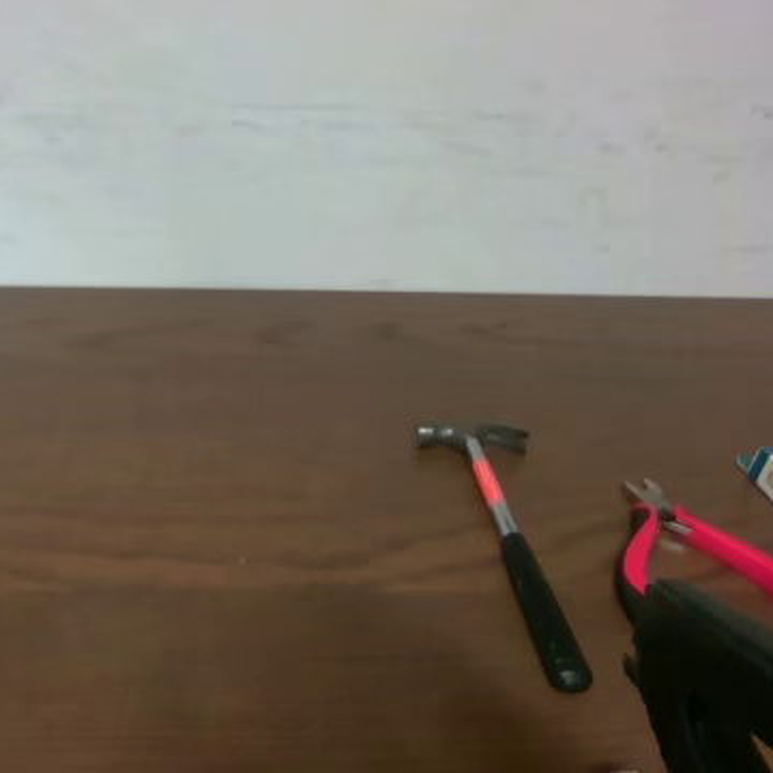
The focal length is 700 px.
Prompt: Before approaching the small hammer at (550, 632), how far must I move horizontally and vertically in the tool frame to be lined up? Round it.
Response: right 11 centimetres; down 15 centimetres

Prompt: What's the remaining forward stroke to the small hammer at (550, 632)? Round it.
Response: approx. 15 centimetres

